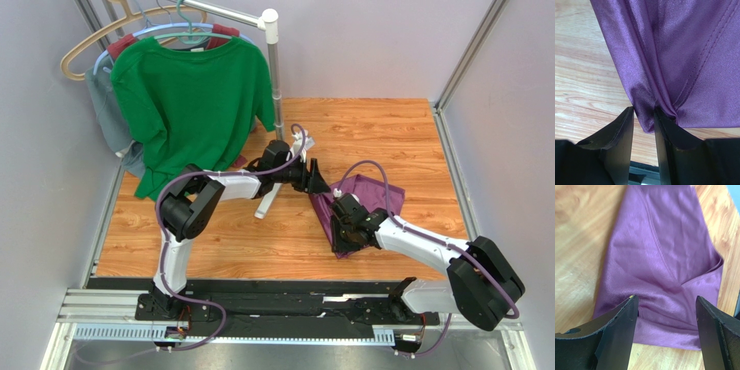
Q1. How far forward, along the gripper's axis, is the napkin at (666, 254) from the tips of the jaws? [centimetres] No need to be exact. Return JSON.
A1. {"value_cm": 11}

